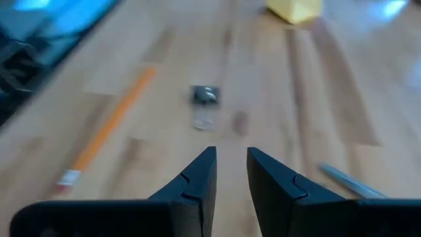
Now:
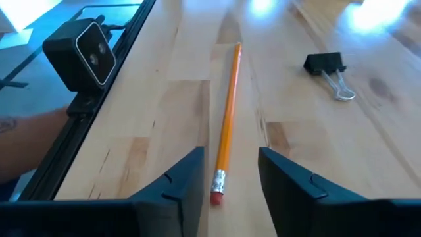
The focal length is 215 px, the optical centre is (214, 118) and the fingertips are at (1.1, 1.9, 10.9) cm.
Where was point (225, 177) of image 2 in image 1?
[78, 175]
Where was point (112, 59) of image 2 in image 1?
[41, 71]
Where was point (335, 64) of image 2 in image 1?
[211, 98]
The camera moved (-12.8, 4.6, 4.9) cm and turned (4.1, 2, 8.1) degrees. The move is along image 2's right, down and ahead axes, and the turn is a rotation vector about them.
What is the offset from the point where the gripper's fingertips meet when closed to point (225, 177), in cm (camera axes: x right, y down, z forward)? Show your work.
Same point in image 1: (78, 175)
Lens distortion: small
Without the rotation = (78, 175) rotated by (-4.1, -2, -8.1) degrees = (75, 214)
Disparity in x = 75 - 225 = -150 px
Pixels from centre = 75 - 214 = -139 px
Depth = (focal length * move right - pixels from centre * move ahead) / disparity = (215 * (-12.8) - (-139) * 4.9) / (-150) = (-2752 - (-681.1)) / (-150) = -2070.9 / (-150) = 13.8 cm
Right of the camera = (x - centre x) * depth / focal length = (225 - 214) * 13.8 / 215 = 0.7 cm
Down from the camera = (y - centre y) * depth / focal length = (177 - 118) * 13.8 / 215 = 3.8 cm
From the fingertips = (right, down, depth) - fingertips = (0.7, 3.8, 13.8) - (1.1, 1.9, 10.9) = (-0.4, 1.9, 2.9) cm
Is that point where the fingertips would close? no
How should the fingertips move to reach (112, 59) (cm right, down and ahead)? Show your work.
Same point in image 1: (41, 71)
Lens distortion: small
Without the rotation = (41, 71) rotated by (-4.1, -2, -8.1) degrees = (26, 111)
Disparity in x = 26 - 112 = -86 px
Pixels from centre = 26 - 214 = -188 px
Depth = (focal length * move right - pixels from centre * move ahead) / disparity = (215 * (-12.8) - (-188) * 4.9) / (-86) = (-2752 - (-921.2)) / (-86) = -1830.8 / (-86) = 21.3 cm
Right of the camera: about -10.3 cm
Down from the camera: about -5.9 cm
From the fingertips = (right, down, depth) - fingertips = (-10.3, -5.9, 21.3) - (1.1, 1.9, 10.9) = (-11.4, -7.8, 10.4) cm
Is that point where the fingertips would close? no
